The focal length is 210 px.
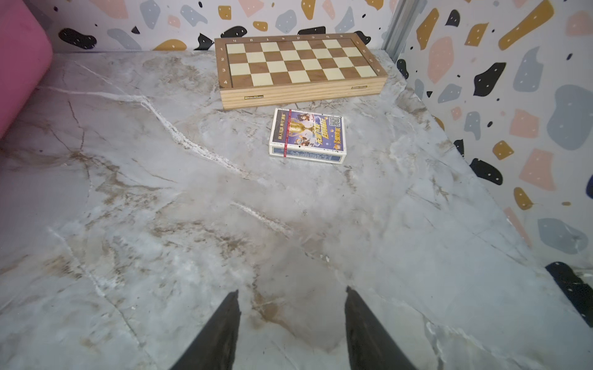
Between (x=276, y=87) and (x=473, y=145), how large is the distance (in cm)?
30.2

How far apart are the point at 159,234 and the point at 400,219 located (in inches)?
9.33

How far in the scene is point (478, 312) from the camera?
0.179 metres

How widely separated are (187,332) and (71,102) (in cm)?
30.7

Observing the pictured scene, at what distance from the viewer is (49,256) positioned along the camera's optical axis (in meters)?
0.173

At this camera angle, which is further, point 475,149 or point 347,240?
point 475,149

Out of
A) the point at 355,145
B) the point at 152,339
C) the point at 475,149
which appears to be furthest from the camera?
the point at 475,149

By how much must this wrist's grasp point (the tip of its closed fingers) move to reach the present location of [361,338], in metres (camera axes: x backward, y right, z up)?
(0.021, 0.024, -0.001)

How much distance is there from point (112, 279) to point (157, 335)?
5.9 cm

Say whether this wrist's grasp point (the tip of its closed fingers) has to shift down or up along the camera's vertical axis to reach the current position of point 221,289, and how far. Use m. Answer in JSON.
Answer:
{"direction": "down", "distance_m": 0.031}

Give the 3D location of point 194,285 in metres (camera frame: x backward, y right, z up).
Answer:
(-0.171, -0.080, -0.079)

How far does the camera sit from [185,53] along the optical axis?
345 mm

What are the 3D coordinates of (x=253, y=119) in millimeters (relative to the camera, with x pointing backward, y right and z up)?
(-277, -52, 80)

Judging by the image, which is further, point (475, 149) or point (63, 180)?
point (475, 149)

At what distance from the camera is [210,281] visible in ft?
0.571

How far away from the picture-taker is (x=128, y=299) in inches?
6.38

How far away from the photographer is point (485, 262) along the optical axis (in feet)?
0.664

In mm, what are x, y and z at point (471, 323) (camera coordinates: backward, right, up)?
(-174, 150, -110)

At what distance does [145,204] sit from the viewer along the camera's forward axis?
8.01 inches

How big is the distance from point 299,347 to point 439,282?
13.7cm

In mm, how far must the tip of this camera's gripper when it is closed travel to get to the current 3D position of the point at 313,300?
89

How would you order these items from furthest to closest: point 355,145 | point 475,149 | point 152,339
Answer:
point 475,149, point 355,145, point 152,339

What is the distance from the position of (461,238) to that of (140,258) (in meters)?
0.306

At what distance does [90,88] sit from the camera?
0.282 m

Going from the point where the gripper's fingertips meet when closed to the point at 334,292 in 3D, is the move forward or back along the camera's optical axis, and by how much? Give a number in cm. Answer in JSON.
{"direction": "forward", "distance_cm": 8.2}

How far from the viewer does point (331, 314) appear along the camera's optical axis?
169 mm
